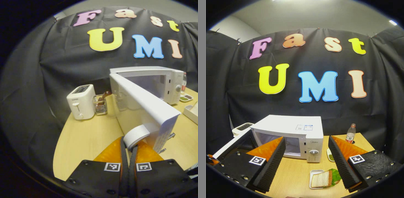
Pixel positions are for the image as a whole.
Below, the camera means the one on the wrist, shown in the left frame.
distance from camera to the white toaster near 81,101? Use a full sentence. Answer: The white toaster near 81,101 has a depth from the camera of 48.2 cm.
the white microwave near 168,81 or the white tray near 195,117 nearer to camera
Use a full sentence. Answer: Of the white microwave near 168,81 and the white tray near 195,117, the one in front from the camera's view is the white tray.
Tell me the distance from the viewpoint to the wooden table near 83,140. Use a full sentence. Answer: The distance from the camera to the wooden table near 83,140 comes out to 38.2 cm.
